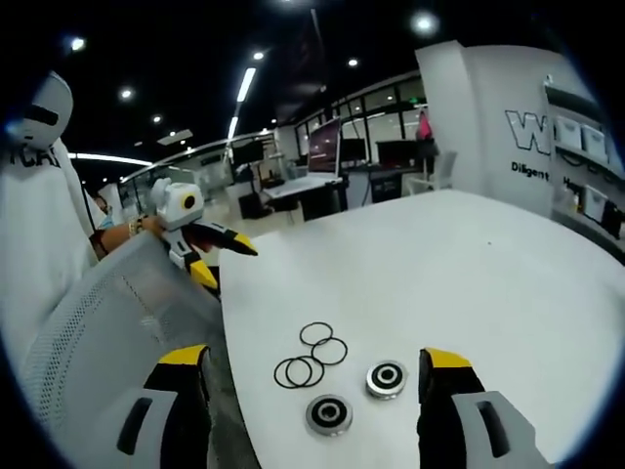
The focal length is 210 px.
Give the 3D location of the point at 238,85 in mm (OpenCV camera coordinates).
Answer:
(-1361, -2885, 2639)

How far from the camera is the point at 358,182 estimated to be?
210.5cm

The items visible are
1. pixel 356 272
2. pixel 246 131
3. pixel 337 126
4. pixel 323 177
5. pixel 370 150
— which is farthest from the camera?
pixel 246 131

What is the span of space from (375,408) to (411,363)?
0.220 feet

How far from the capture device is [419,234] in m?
0.482

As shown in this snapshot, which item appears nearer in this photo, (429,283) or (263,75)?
(429,283)

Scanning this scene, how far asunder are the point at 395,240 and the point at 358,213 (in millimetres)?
256

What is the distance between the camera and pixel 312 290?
34.1 centimetres

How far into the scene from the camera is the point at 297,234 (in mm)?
591

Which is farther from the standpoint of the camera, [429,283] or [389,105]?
[389,105]

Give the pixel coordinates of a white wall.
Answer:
(489, 117)

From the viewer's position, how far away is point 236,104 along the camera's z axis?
10.832ft

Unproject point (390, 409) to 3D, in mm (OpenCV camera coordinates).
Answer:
(71, 154, 142)

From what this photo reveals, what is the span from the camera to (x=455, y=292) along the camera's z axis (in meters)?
0.271

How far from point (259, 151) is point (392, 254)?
12.288 ft

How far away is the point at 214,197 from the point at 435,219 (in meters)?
5.382

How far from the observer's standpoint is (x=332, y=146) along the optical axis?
0.704 metres

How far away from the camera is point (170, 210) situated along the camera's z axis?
262 mm
